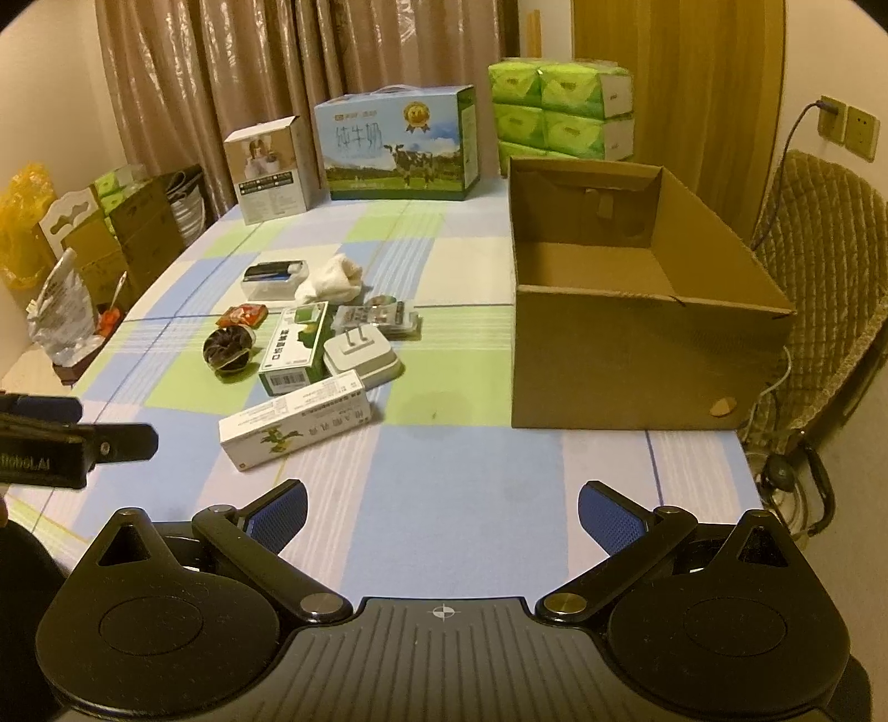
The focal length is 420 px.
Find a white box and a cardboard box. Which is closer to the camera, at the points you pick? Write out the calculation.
White box: at (328, 407), depth ≈ 31.9 cm
Cardboard box: at (649, 319), depth ≈ 23.9 cm
Depths: 23.9 < 31.9
Closer to the camera: cardboard box
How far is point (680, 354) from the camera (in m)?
0.253
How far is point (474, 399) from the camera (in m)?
0.357
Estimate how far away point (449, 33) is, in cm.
110.5
